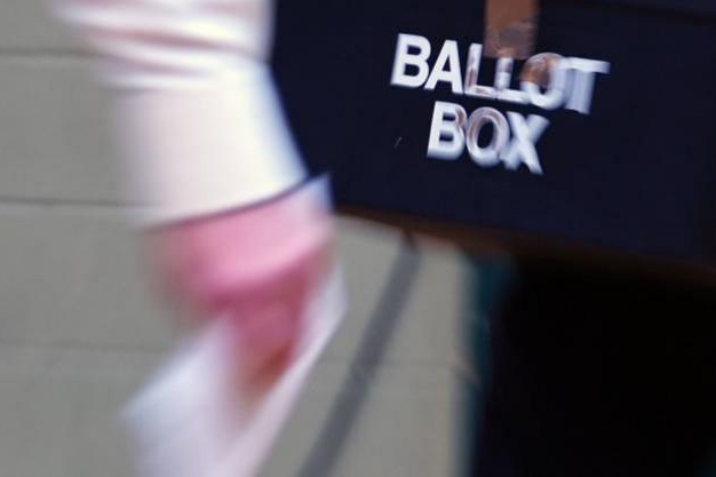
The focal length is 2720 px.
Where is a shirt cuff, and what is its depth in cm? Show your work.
Location: (205, 148)
Opposite edges: (125, 164), (287, 132)
Apparent span = √((287 − 125)² + (164 − 132)²) = 165 px
Physical span ≈ 10.0 cm
Depth = focal length × physical span / apparent span = 2720 × 10.0 / 165 = 164.8 cm
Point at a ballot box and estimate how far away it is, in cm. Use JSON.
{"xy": [601, 95], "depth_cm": 193.2}
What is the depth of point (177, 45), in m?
1.651
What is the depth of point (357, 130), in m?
2.008
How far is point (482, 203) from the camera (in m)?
1.971
